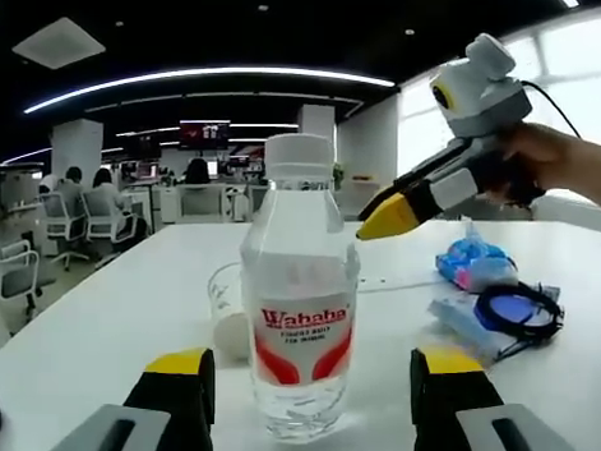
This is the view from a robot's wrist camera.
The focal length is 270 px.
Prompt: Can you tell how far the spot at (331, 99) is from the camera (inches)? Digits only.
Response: 214.6

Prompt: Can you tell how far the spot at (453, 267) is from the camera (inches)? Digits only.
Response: 14.8

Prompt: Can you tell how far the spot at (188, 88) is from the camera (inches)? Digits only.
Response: 175.5

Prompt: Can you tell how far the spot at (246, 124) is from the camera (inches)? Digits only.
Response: 215.8

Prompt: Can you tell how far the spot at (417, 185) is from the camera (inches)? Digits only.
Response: 7.5

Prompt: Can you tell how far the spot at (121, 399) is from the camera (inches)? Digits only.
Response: 5.7

